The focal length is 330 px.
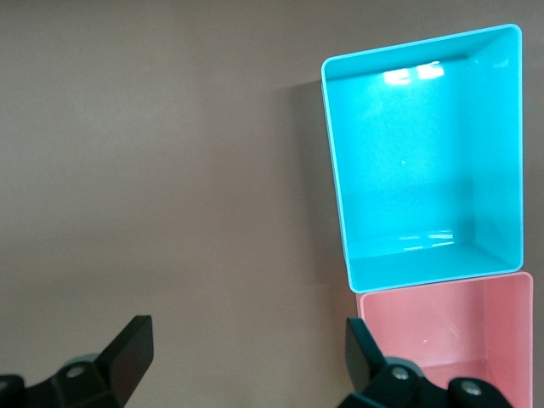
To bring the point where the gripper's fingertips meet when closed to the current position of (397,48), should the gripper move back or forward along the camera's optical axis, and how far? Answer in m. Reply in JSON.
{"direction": "forward", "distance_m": 0.239}

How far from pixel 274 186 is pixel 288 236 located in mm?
89

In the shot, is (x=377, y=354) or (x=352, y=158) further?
(x=352, y=158)

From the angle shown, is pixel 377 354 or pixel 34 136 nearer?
pixel 377 354

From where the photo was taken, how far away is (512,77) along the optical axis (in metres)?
0.414

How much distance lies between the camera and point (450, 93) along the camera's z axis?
0.502m

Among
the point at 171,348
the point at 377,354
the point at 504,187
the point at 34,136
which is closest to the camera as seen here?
the point at 377,354

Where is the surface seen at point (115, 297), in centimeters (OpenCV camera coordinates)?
(-28.9, 16.7, 59.4)

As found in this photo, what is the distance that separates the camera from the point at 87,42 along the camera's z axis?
1.651ft

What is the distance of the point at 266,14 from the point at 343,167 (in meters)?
0.259

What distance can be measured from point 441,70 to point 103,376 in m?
0.561

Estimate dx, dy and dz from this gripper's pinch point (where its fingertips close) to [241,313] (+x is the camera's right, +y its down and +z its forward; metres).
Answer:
(-0.047, 0.135, 0.428)

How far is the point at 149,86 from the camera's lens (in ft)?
1.687

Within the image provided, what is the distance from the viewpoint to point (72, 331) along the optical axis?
0.612m

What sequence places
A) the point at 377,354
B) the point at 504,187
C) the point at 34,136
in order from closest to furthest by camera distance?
the point at 377,354
the point at 504,187
the point at 34,136

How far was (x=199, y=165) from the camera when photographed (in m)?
0.538

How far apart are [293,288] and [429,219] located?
0.847ft

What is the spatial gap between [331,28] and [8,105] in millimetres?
527

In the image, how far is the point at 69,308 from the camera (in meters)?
0.602

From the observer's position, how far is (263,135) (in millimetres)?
525

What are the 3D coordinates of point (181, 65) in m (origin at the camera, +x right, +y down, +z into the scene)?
(-0.143, -0.217, 0.506)

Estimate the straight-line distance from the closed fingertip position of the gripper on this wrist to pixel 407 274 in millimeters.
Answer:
390

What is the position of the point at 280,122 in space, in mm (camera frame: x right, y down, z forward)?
(9, -130, 520)

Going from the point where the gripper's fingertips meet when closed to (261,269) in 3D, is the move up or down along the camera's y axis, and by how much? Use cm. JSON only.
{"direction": "down", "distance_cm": 5.1}

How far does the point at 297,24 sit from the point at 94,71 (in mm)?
324

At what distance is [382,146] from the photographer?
0.523 metres

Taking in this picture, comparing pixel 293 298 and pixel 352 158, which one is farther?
pixel 293 298
